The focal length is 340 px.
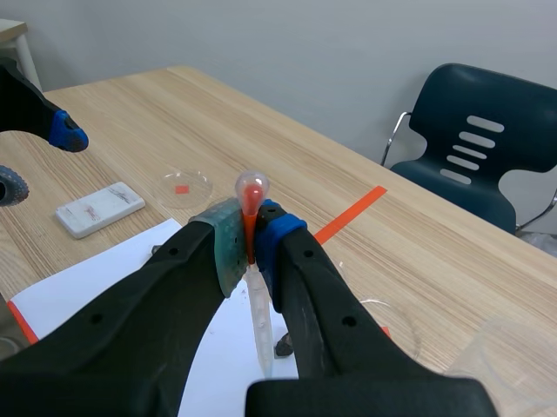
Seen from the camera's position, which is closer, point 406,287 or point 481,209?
point 406,287

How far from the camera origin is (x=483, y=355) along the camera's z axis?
299 millimetres

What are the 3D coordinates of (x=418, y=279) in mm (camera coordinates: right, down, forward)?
(187, 101, 473)

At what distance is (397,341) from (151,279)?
1.264 feet

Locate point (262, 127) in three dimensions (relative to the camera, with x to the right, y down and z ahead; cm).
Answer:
(-4.7, -17.4, 74.7)

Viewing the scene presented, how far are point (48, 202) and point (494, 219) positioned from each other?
1094mm

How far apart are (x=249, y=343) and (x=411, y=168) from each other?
0.94 meters

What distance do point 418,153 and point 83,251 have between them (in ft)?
3.62

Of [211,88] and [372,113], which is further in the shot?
[372,113]

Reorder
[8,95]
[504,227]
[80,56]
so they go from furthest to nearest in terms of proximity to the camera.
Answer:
1. [80,56]
2. [504,227]
3. [8,95]

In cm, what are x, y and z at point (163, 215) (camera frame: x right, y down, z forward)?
(-17.9, 1.3, 50.4)

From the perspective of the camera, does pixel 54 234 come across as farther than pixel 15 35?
No

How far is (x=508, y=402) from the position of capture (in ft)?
0.93

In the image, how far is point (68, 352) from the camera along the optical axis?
5.6 centimetres

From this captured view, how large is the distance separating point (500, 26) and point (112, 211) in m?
1.07

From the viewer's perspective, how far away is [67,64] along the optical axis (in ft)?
4.35

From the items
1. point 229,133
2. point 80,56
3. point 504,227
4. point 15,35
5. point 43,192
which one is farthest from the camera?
point 80,56

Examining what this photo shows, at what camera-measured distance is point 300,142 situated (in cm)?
71.7

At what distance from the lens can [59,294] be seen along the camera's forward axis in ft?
1.25

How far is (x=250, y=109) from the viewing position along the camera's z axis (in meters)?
0.80

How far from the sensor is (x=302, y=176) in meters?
0.62

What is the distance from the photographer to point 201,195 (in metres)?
0.55

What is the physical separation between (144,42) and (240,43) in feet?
1.18
